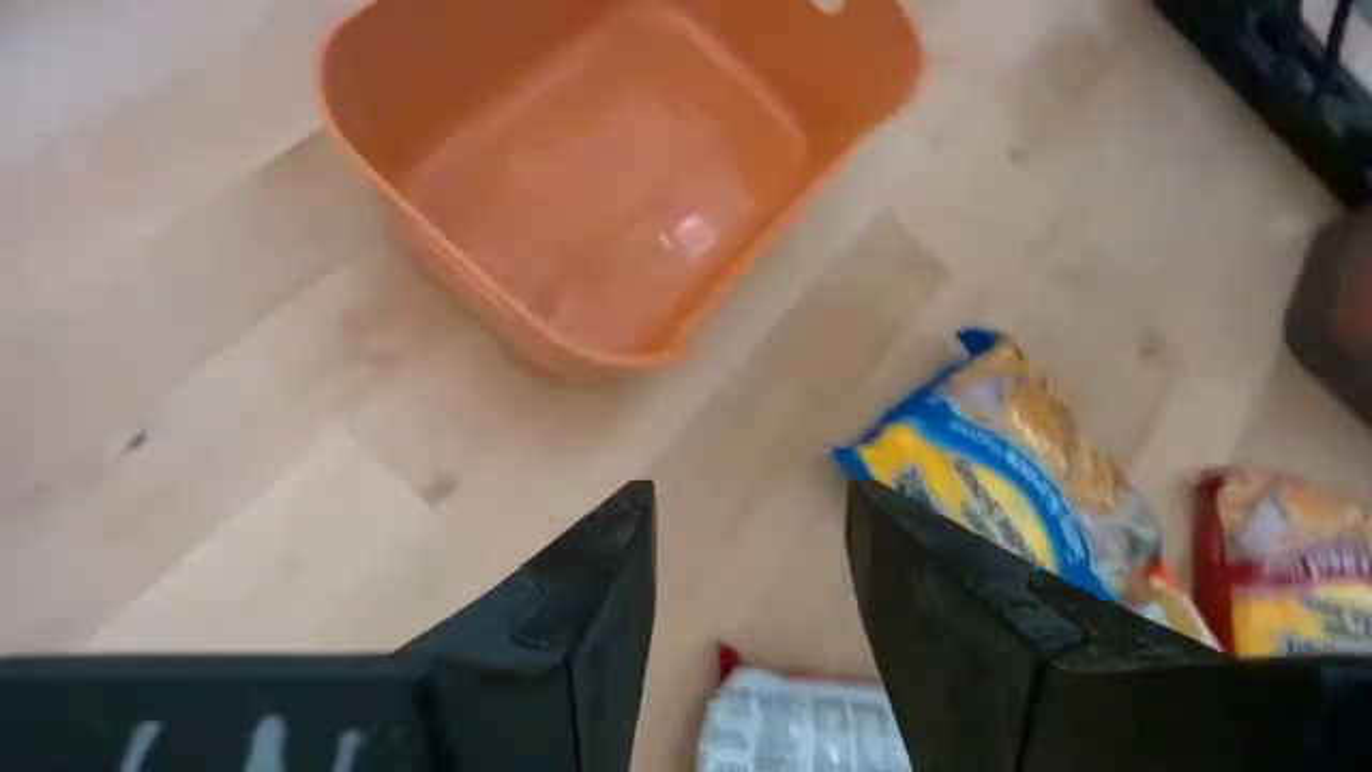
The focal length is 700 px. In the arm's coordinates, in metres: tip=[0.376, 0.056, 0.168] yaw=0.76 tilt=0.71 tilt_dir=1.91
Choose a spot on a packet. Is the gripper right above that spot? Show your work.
Packet: at (1283, 537)
Where the gripper would land: (573, 564)
Error right in the image ~ 0.338 m
Error up in the image ~ 0.014 m
Image right, in the arm's axes = (cos(yaw), sin(yaw)) = (cos(0.76), sin(0.76)) = (0.725, 0.689)
Image up, in the arm's axes = (-sin(yaw), cos(yaw)) = (-0.689, 0.725)
Move = error right * image right + error up * image up = 0.338 * (0.725, 0.689) + 0.014 * (-0.689, 0.725) = (0.235, 0.243) m
New position = tip + move = (0.376, 0.056) + (0.235, 0.243) = (0.611, 0.299) m
Distance to move = sqrt(0.235**2 + 0.243**2) = 0.338 m
Lined up (within 0.02 m)? 0.338 >= 0.02, so no
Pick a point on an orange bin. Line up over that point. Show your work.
Orange bin: at (597, 140)
Where the gripper would land: (573, 564)
Error right in the image ~ 0.000 m
Error up in the image ~ 0.180 m
Image right, in the arm's axes = (cos(yaw), sin(yaw)) = (cos(0.76), sin(0.76)) = (0.725, 0.689)
Image up, in the arm's axes = (-sin(yaw), cos(yaw)) = (-0.689, 0.725)
Move = error right * image right + error up * image up = 0.000 * (0.725, 0.689) + 0.180 * (-0.689, 0.725) = (-0.124, 0.131) m
New position = tip + move = (0.376, 0.056) + (-0.124, 0.131) = (0.252, 0.187) m
Distance to move = sqrt((-0.124)**2 + 0.131**2) = 0.180 m
Lined up already (within 0.02 m)? 0.180 >= 0.02, so no
